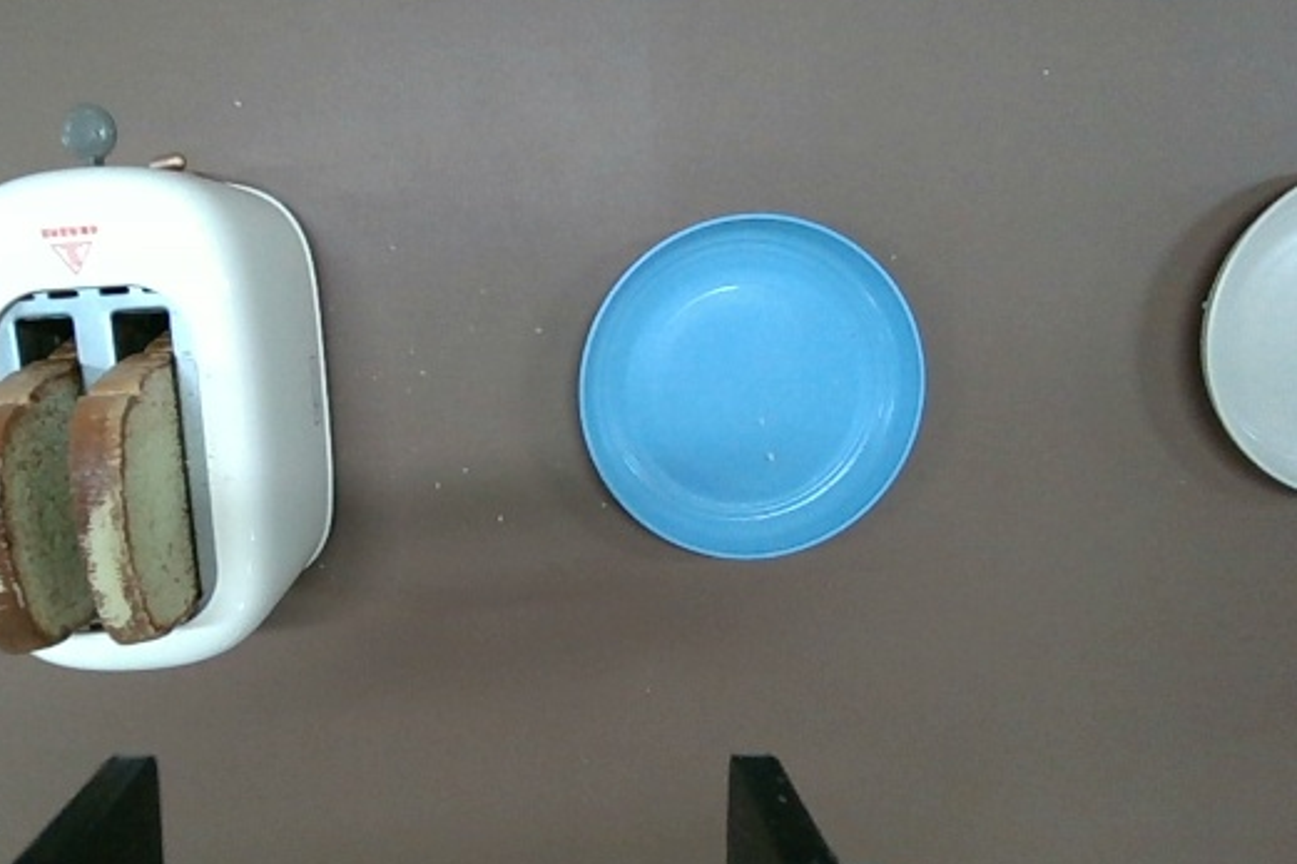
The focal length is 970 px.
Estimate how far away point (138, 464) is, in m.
0.364
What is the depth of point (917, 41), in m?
0.545
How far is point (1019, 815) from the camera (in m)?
0.608
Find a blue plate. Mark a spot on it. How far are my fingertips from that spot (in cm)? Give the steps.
Where the fingertips would meet: at (447, 775), depth ~ 16.4 cm
Blue plate: at (753, 387), depth ~ 56.5 cm
Forward = object depth - fingertip depth = 56.5 - 16.4 = 40.1 cm
Right of the fingertips ~ 15.3 cm
Down from the fingertips ~ -7.6 cm
Total distance = sqrt(forward**2 + right**2 + down**2) = sqrt(40.1**2 + 15.3**2 + (-7.6)**2) = 43.6 cm
